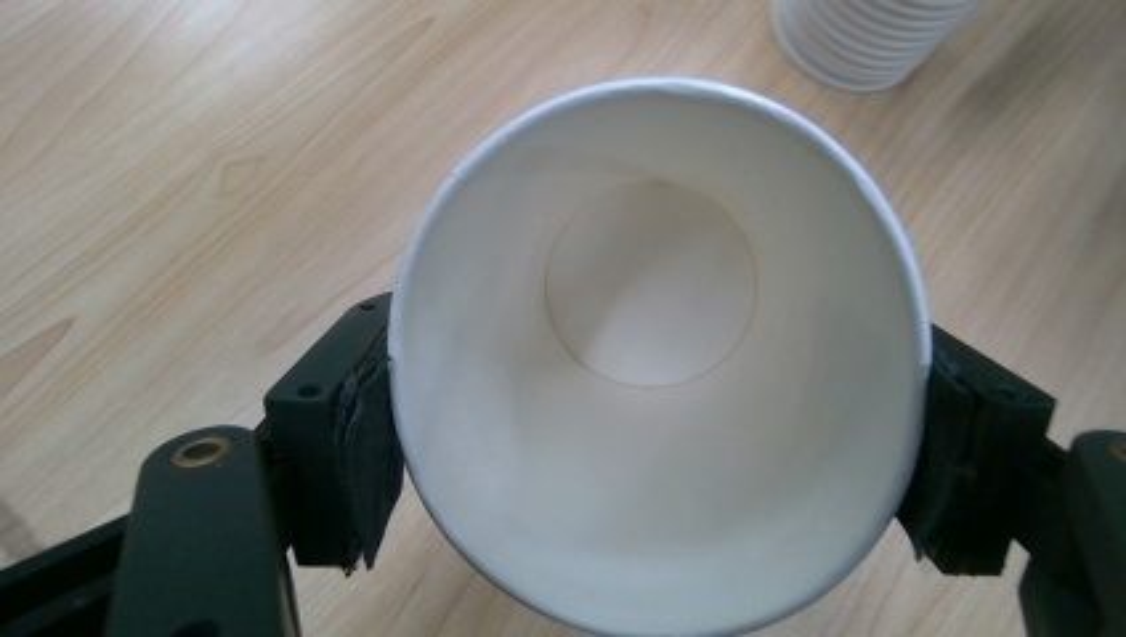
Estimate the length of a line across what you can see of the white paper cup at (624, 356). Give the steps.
Real span ≈ 7.3 cm
Endpoints: (394, 356), (928, 356)
Apparent span = 928 - 394 = 534 px
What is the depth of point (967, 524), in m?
0.074
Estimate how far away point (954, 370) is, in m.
0.076
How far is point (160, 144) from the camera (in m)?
0.215
